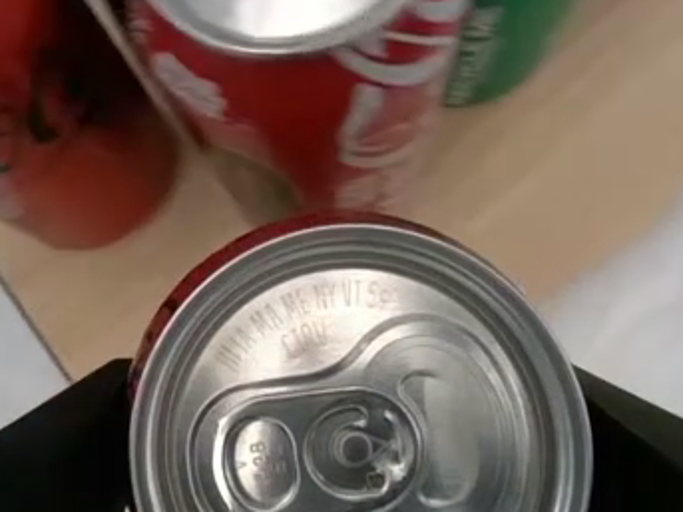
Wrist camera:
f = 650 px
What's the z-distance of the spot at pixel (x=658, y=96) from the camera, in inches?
9.0

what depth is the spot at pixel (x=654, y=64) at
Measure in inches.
9.1

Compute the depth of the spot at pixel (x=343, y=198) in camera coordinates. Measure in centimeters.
16.0

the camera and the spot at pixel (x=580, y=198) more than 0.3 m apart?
No.

